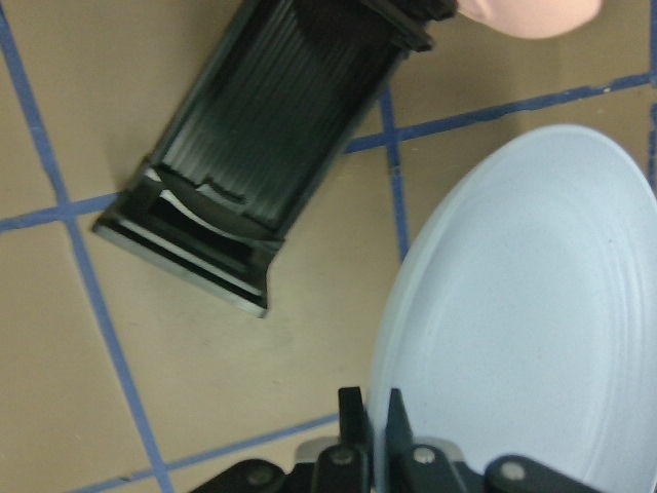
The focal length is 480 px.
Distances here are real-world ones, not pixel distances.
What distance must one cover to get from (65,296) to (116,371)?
0.072 metres

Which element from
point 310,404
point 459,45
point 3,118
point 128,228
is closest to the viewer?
point 128,228

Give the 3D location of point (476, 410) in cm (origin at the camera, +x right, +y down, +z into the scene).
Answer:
(5.5, 6.1, 18.0)

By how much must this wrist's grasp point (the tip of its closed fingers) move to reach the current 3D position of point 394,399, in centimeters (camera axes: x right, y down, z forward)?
(0.7, -1.1, -1.3)

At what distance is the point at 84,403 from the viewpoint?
377 mm

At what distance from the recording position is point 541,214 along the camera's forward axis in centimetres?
17.5

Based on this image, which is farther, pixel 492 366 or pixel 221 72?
pixel 221 72

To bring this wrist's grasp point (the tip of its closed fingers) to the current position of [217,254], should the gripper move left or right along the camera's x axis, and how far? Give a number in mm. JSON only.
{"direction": "left", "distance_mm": 87}

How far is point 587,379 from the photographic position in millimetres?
204

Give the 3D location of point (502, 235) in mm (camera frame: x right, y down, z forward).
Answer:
(61, -5, 171)

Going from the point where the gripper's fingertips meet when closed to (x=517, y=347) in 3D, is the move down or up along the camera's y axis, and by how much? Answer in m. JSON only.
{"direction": "up", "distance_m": 0.019}

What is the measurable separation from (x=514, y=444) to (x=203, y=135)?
0.853ft

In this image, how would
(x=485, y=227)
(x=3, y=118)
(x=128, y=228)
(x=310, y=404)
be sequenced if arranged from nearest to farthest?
(x=485, y=227), (x=128, y=228), (x=3, y=118), (x=310, y=404)

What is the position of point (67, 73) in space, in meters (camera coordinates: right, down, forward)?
(-0.172, -0.114, 0.309)

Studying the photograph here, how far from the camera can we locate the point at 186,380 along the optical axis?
0.391 meters

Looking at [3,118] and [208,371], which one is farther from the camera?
[208,371]

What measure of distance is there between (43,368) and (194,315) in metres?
0.118

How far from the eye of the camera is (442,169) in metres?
0.387

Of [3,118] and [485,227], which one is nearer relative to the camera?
[485,227]

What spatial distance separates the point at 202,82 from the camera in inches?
12.45

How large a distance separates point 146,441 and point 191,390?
5.9 centimetres

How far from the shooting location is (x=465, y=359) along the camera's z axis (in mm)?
174

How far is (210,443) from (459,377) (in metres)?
0.308

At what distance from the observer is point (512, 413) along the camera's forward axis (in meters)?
0.188

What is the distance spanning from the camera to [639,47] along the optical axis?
39.4 centimetres

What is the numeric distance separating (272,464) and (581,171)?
14.4 centimetres

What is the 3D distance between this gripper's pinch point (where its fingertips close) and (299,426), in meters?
0.291
